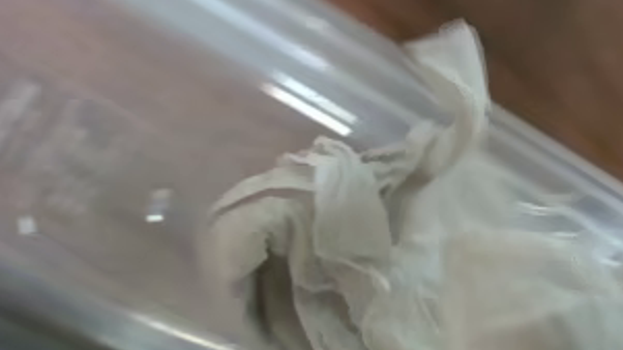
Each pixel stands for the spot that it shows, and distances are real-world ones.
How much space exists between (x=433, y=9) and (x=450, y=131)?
4.9 centimetres

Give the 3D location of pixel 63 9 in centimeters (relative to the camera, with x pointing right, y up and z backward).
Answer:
(-8.3, 5.7, -25.5)

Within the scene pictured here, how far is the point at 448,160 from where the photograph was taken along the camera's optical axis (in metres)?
0.248

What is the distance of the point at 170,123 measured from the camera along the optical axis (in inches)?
10.01

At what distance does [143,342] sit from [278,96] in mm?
100

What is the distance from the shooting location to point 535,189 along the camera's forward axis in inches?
10.15

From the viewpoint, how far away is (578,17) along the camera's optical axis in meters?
0.263

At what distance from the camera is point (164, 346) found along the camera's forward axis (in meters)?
0.252

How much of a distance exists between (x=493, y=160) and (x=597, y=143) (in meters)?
0.045

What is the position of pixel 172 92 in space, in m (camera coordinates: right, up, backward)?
(-0.047, 0.029, -0.255)

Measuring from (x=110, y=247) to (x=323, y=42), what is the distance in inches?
4.16

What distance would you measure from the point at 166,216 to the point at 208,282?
0.028 m

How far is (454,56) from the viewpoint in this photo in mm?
257

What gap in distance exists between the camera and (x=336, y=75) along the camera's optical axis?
0.846 ft

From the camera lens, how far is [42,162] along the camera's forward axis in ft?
0.829

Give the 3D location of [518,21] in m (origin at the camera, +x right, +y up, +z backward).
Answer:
(0.083, 0.061, -0.261)

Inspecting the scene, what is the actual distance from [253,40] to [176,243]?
0.078 m

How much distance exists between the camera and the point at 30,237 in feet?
0.825
